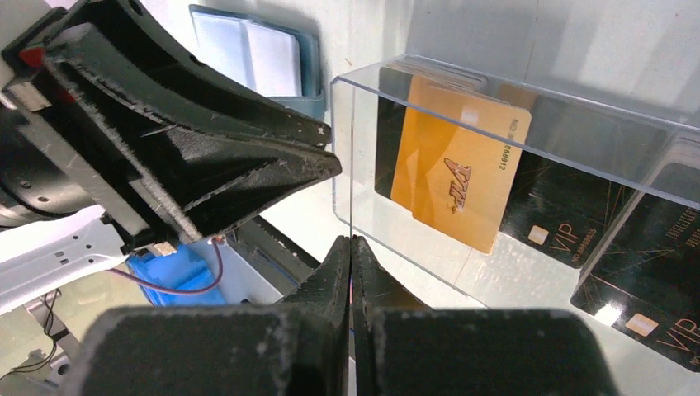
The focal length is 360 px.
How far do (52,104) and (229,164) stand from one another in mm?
66

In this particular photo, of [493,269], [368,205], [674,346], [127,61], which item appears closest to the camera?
[127,61]

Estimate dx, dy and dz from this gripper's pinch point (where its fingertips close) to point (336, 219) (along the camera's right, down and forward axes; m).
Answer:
(-0.016, 0.002, 0.203)

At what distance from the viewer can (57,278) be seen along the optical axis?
0.41m

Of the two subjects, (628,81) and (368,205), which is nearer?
(628,81)

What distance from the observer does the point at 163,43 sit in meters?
0.16

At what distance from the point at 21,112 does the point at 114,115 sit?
2.7 centimetres

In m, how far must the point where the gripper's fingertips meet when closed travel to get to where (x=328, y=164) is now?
0.05

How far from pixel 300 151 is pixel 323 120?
0.13 meters

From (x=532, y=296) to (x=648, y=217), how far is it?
0.11m

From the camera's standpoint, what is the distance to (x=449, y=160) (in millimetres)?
191

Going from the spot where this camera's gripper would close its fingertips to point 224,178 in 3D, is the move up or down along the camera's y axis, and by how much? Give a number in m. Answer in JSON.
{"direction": "up", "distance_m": 0.027}

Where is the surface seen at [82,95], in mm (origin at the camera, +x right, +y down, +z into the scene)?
(-91, -35, 118)

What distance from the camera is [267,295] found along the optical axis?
601 millimetres

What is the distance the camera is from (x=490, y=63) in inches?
7.22

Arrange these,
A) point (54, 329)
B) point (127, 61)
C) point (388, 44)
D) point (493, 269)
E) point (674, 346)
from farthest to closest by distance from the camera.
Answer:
point (54, 329) → point (493, 269) → point (388, 44) → point (674, 346) → point (127, 61)

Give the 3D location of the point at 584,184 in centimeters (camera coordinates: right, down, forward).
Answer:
(11.4, -0.8, 17.3)

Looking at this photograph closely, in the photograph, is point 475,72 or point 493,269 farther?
point 493,269

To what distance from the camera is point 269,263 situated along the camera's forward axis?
52.0cm

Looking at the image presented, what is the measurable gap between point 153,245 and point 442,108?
0.15 metres

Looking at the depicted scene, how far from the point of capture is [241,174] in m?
0.17

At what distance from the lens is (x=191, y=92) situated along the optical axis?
0.17m

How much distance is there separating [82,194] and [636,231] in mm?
238

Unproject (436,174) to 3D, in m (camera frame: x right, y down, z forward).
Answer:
(0.047, -0.014, 0.202)

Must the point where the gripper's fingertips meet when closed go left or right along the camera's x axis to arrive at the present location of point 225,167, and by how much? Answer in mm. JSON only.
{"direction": "left", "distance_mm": 59}

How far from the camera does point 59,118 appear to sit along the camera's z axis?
12.7cm

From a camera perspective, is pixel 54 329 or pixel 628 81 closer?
pixel 628 81
